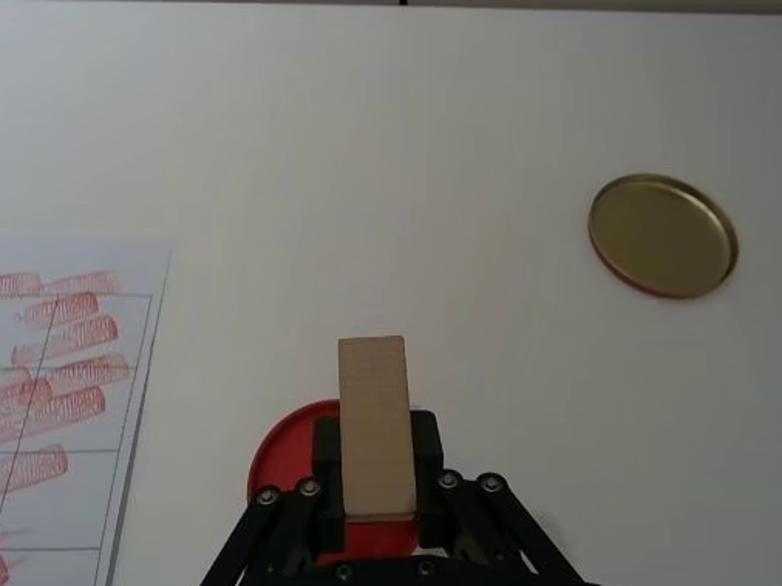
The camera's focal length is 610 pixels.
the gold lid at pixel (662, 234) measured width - 6.7 cm
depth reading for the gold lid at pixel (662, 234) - 27.6 cm
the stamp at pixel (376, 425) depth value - 15.4 cm
